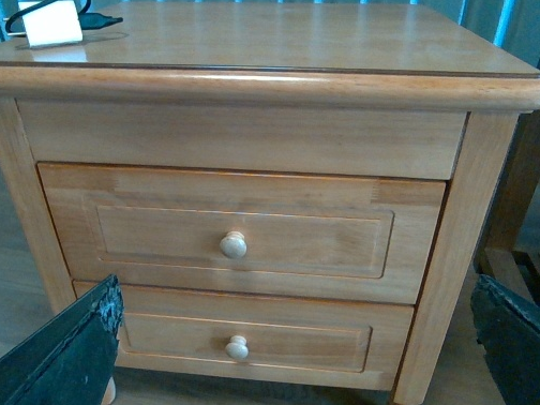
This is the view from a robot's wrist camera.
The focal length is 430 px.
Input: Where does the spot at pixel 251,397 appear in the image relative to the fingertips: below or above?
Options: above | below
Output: below
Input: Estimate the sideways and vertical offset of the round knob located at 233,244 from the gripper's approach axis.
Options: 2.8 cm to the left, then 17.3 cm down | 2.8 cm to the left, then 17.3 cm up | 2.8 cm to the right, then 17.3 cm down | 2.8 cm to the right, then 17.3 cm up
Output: 2.8 cm to the left, then 17.3 cm down
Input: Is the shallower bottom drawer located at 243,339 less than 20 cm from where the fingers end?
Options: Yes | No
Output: No
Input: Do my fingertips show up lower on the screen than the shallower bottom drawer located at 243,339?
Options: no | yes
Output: no
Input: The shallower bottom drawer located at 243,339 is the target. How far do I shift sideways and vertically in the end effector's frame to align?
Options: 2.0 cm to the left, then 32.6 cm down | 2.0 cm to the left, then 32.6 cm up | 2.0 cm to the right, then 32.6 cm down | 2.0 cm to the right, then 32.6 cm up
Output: 2.0 cm to the left, then 32.6 cm down
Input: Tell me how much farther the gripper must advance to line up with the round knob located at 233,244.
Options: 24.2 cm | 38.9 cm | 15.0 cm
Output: 24.2 cm
